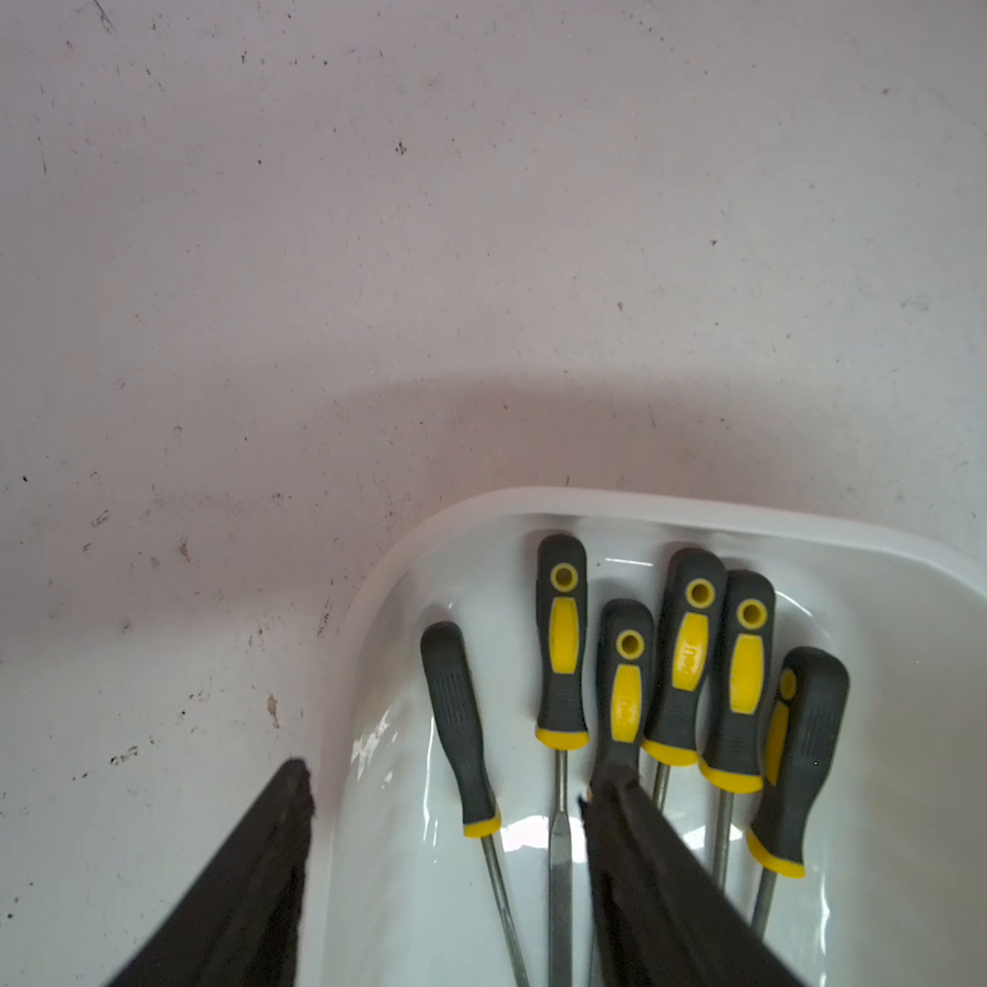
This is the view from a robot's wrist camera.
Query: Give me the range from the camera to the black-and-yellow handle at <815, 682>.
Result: The black-and-yellow handle at <815, 682> sits about 16.1 cm away.
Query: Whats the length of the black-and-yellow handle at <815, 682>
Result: About 6.2 cm.
